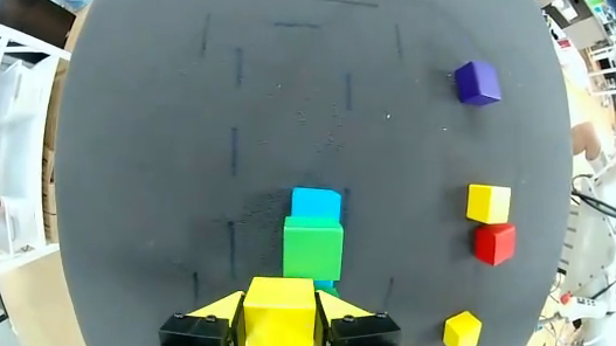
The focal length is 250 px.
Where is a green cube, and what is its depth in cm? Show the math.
Location: (313, 248)
Edge pixels: (284, 247), (341, 249)
Apparent size = √((341 - 284)² + (249 - 247)²) = 57 px
Physical size ≈ 3.0 cm
Depth = focal length · physical size / apparent size = 250 · 3.0 / 57 = 13.2 cm
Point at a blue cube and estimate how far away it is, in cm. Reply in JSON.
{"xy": [316, 203], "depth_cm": 14.9}
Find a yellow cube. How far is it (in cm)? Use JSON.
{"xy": [279, 316], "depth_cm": 9.3}
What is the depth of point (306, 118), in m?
0.172
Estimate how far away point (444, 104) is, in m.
0.163
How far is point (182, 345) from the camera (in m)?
0.068
